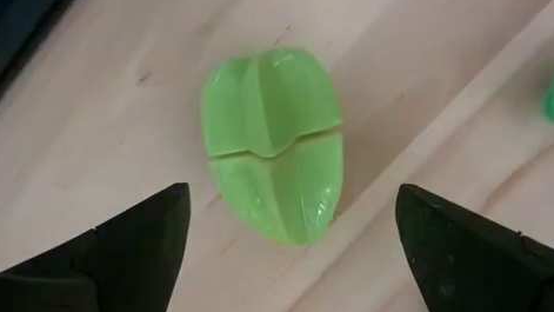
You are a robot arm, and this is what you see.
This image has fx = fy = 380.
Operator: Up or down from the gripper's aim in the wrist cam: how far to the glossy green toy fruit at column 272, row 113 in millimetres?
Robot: up: 20 mm
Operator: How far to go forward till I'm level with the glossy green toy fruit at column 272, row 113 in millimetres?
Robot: ~20 mm
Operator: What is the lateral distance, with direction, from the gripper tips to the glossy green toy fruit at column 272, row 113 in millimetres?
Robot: left: 7 mm
